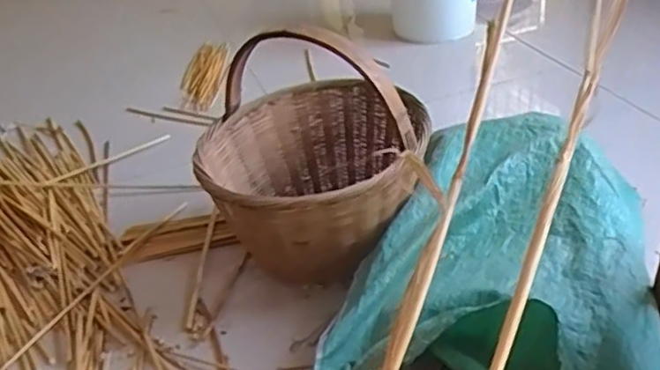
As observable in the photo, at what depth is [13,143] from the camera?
6.119 feet

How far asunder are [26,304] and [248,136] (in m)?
0.524

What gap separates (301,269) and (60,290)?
46.5 centimetres

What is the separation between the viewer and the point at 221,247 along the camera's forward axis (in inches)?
53.51

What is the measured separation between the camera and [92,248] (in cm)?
139.3

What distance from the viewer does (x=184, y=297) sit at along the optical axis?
125.0 centimetres

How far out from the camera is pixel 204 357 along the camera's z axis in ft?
3.715

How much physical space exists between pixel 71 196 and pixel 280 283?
615 mm

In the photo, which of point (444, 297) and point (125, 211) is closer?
point (444, 297)

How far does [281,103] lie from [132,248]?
1.385ft

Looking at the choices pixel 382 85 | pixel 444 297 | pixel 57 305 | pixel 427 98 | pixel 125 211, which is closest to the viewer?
pixel 444 297

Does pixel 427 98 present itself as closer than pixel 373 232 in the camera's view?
No

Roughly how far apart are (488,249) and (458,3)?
133.5 centimetres

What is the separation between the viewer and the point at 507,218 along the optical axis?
111.8cm

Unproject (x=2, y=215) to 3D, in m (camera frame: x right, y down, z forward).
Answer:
(-0.719, 0.067, 1.491)

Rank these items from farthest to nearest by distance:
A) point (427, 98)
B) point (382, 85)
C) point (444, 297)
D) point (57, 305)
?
1. point (427, 98)
2. point (57, 305)
3. point (382, 85)
4. point (444, 297)

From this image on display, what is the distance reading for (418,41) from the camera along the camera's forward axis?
2.214m

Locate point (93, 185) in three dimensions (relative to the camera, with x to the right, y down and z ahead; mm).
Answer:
(-563, 1, 1624)

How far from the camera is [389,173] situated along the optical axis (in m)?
1.107

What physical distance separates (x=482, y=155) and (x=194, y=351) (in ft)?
2.076

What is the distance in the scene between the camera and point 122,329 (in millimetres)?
1204

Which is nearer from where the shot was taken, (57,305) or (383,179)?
(383,179)

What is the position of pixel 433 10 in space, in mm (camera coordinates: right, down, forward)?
(338, -570, 2216)
